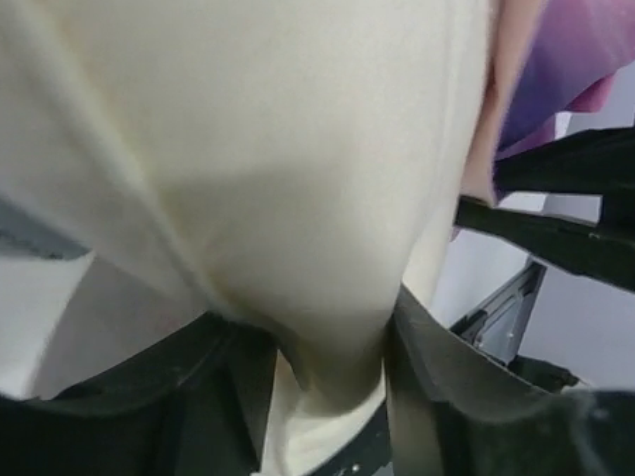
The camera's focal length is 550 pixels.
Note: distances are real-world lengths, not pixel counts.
Straight-line distance, pixel (4, 261) to pixel (193, 373): 0.140 metres.
The segment joining pixel (237, 286) and pixel (608, 249) has a length of 0.139 metres.
From the look of it, pixel (4, 261) is 0.192 metres from the camera.
In this photo, of pixel (237, 286) and pixel (608, 249), the more distant one is pixel (608, 249).
